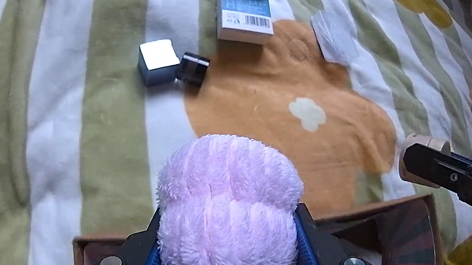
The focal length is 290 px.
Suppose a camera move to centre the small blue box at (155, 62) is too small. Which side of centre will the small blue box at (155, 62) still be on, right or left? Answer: Left
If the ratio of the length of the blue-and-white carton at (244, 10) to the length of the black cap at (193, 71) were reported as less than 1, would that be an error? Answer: Yes
